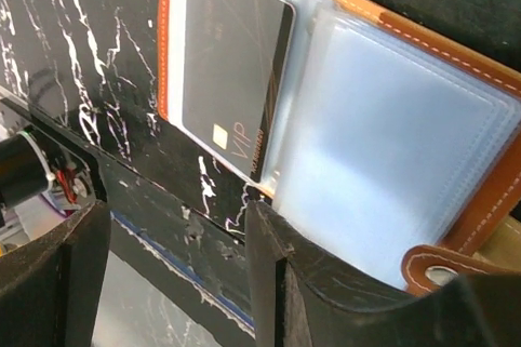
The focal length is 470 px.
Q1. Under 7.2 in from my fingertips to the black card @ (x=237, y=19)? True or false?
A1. true

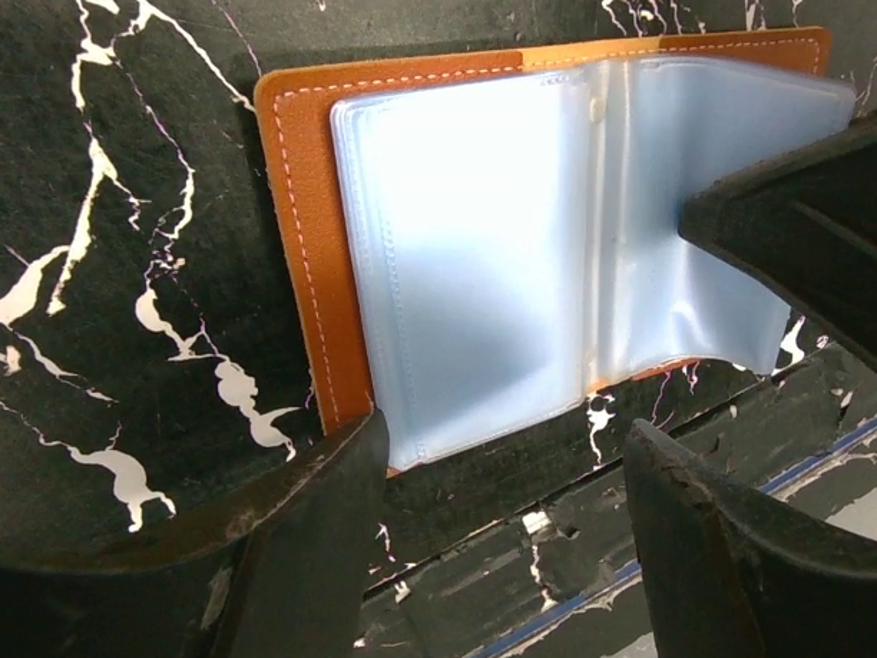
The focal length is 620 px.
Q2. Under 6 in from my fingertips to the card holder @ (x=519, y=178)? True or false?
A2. true

